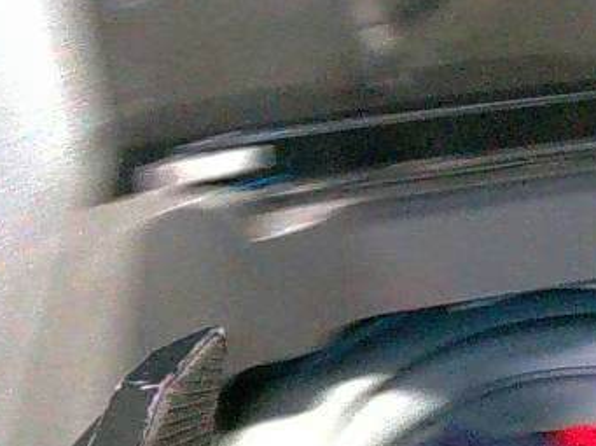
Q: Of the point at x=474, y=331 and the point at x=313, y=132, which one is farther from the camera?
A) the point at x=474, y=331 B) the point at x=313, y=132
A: A
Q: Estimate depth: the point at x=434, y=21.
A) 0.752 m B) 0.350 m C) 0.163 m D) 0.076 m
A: B
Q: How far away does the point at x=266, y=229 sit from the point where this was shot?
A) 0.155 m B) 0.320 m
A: B
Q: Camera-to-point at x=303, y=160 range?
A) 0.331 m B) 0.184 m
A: A
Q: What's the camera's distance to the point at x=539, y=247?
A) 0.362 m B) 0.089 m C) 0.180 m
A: A
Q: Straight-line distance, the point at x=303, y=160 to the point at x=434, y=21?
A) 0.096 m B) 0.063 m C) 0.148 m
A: A
